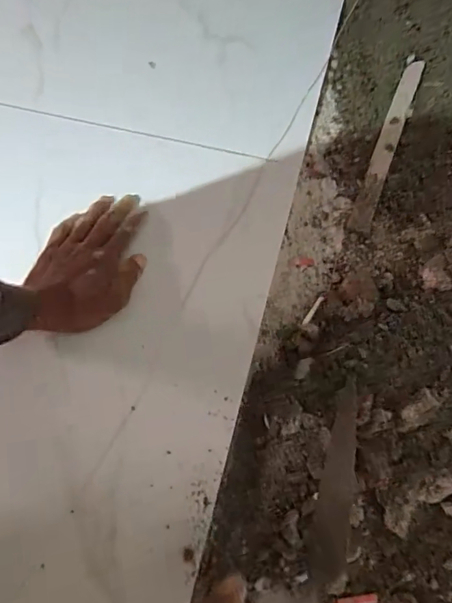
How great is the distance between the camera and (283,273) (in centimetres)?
56.6

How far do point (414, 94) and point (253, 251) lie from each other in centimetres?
37.3

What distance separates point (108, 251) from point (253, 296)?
0.171 meters

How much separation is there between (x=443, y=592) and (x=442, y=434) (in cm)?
14.3

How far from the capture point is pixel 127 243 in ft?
1.789

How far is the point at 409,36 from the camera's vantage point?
746 millimetres

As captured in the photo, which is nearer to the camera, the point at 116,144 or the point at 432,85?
the point at 116,144

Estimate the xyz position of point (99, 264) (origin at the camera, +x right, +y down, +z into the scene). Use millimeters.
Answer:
(-141, -42, 524)

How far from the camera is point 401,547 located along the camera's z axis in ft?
1.473

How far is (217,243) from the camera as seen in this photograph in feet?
1.867

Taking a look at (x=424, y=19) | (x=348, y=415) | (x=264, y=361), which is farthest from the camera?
(x=424, y=19)

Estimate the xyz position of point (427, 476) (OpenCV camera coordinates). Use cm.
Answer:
(19.8, 17.2, 45.8)

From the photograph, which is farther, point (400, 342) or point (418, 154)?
point (418, 154)

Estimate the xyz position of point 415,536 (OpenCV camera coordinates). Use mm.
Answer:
(184, 228, 451)

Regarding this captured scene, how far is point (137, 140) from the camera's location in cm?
64.7

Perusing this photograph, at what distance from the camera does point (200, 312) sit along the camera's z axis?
526 millimetres

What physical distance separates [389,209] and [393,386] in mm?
267

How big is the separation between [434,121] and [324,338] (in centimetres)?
39.7

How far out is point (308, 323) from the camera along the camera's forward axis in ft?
1.745

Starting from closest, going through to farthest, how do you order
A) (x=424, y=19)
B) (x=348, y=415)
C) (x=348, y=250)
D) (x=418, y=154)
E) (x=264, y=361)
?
(x=348, y=415)
(x=264, y=361)
(x=348, y=250)
(x=418, y=154)
(x=424, y=19)

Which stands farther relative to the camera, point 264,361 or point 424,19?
point 424,19

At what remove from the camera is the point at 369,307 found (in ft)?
1.721

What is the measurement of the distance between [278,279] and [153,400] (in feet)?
0.660
